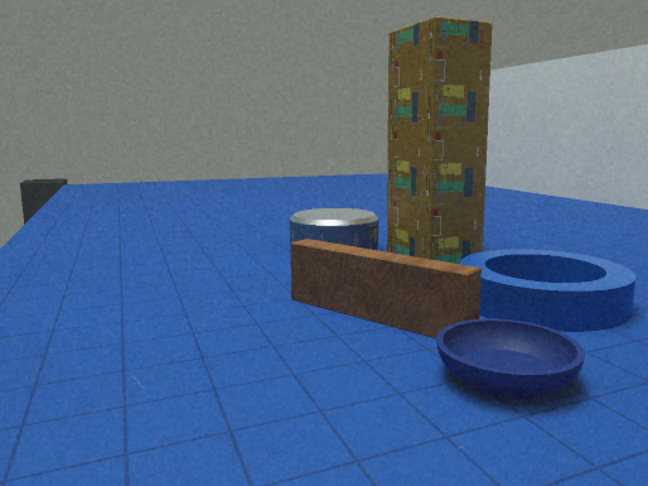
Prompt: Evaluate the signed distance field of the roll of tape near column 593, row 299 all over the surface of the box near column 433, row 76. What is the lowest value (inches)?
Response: 1.5

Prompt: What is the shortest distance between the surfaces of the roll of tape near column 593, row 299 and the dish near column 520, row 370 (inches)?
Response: 1.5

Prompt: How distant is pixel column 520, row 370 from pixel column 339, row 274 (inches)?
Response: 5.0

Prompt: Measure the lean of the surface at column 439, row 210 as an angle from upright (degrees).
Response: 0

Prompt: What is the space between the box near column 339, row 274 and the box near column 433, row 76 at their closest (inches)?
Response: 4.0

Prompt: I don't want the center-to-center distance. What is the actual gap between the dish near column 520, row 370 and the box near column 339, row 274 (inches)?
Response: 0.2

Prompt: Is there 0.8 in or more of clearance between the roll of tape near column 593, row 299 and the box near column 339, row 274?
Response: yes

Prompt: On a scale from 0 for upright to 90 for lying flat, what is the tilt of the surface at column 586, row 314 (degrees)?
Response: 0

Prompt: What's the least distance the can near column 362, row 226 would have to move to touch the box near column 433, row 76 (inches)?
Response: 0.5

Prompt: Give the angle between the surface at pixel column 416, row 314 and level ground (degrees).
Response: 90

